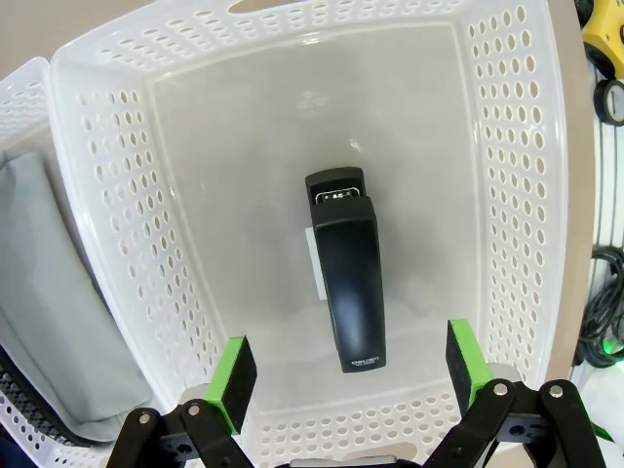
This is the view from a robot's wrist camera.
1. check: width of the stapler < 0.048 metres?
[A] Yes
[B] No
A
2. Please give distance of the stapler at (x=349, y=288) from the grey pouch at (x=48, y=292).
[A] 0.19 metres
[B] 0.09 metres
A
